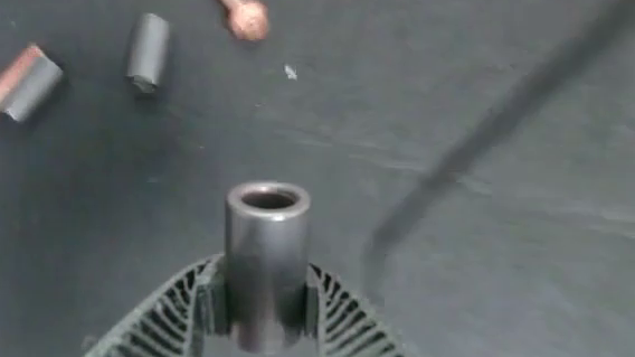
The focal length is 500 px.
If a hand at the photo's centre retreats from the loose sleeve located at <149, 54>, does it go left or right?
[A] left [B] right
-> [B] right
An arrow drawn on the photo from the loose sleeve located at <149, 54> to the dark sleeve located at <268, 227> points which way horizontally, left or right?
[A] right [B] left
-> [A] right
